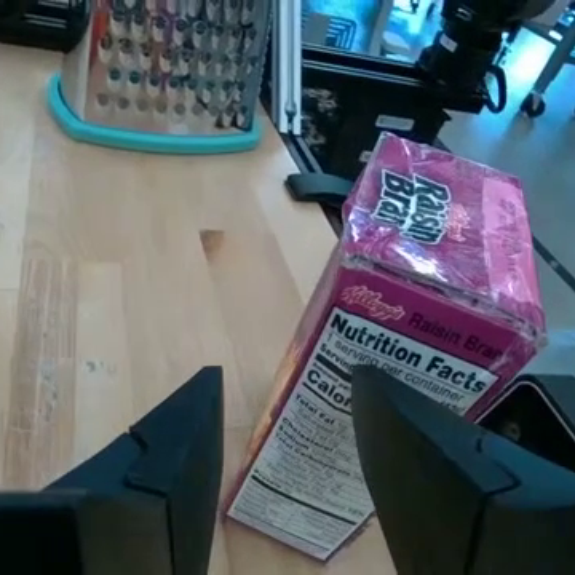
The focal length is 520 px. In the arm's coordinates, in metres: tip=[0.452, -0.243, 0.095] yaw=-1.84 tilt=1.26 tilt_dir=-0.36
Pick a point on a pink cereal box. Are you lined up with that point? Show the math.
Pink cereal box: pixel (422, 310)
Where the gripper would land if it went straight down: (198, 569)
Error right in the picture ≈ 0.022 m
Error up in the picture ≈ 0.004 m
Picture right, in the arm's axes = (cos(yaw), sin(yaw)) = (cos(-1.84), sin(-1.84)) = (-0.266, -0.964)
Picture up, in the arm's axes = (-sin(yaw), cos(yaw)) = (0.964, -0.266)
Move = error right * picture right + error up * picture up = 0.022 * (-0.266, -0.964) + 0.004 * (0.964, -0.266) = (-0.002, -0.022) m
Goal = tip + move = (0.452, -0.243) + (-0.002, -0.022) = (0.450, -0.265) m
Length of the move = sqrt((-0.002)^2 + (-0.022)^2) = 0.022 m
Lined up (within 0.02 m)? 0.022 >= 0.02, so no
